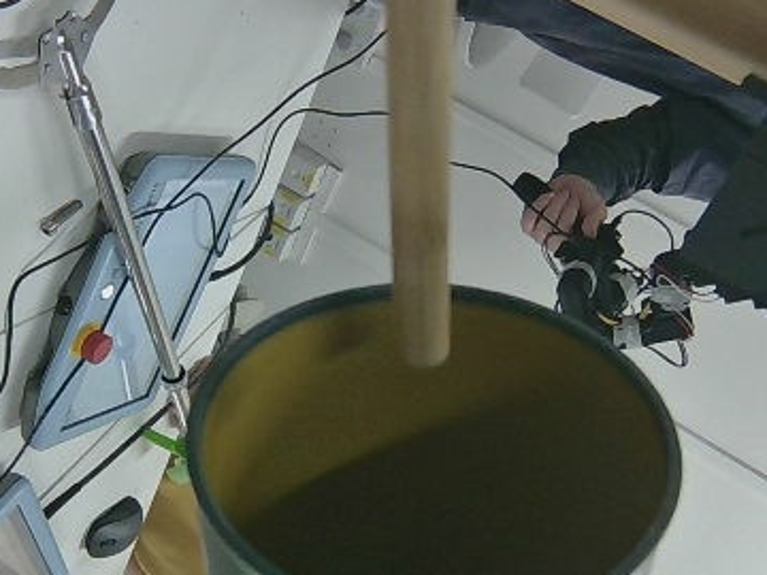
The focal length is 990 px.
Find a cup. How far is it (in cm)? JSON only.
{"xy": [395, 548], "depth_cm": 20.8}
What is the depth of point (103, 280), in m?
0.84
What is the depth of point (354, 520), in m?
0.20
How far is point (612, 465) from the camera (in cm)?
17.3
